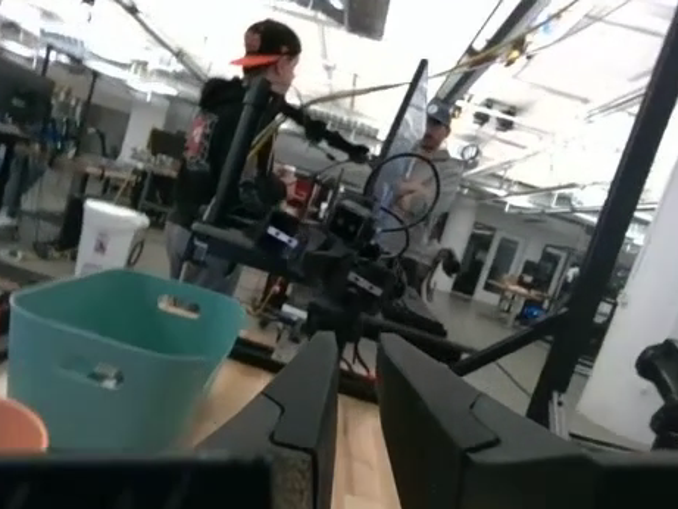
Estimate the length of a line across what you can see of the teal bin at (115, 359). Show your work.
Actual size ≈ 17.0 cm
Edge pixels: (10, 356), (220, 364)
Size in the image = √((220 − 10)² + (364 − 356)²) = 210 px
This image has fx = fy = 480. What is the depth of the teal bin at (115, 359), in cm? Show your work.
Depth = focal length × actual size ÷ size in the image = 480 × 17.0 ÷ 210 = 38.9 cm
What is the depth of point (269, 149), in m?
1.318
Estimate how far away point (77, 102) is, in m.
4.811
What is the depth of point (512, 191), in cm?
503.0
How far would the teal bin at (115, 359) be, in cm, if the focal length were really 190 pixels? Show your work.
Depth = focal length × actual size ÷ size in the image = 190 × 17.0 ÷ 210 = 15.4 cm
